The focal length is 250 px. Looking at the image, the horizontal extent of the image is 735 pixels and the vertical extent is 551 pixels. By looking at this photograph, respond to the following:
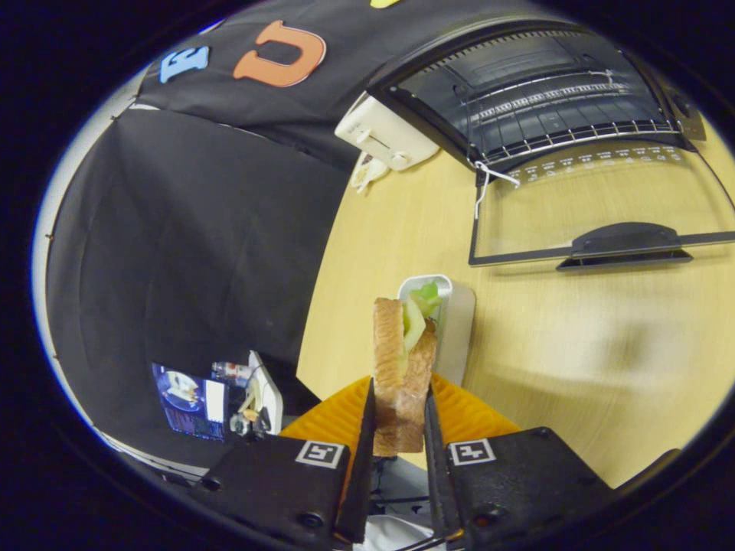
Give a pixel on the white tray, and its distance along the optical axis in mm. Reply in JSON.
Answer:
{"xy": [459, 322], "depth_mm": 202}

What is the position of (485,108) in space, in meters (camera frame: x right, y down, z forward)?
(0.145, -0.262, 0.225)

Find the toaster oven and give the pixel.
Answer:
(539, 92)

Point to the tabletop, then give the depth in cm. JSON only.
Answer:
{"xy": [592, 344], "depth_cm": 12.0}

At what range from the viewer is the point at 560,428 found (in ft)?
0.354

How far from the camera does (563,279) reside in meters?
0.160

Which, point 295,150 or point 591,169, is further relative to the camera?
point 295,150

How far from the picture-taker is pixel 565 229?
16.6cm

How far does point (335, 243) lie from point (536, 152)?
0.463 meters

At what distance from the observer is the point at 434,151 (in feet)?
1.144

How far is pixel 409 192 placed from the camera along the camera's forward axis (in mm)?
388

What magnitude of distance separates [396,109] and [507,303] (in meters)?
0.239

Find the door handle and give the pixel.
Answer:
[623,241]

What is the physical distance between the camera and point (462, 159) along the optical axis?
248 millimetres

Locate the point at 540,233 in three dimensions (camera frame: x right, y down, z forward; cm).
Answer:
(16.2, -4.8, 18.8)

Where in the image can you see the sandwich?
(401, 360)

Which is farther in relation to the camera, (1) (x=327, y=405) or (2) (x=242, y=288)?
(2) (x=242, y=288)

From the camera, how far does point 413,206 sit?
14.49 inches

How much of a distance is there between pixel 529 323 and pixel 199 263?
929 millimetres

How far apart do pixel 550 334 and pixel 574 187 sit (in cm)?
16.8

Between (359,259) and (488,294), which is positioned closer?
(488,294)

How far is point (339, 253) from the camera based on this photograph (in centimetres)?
52.9
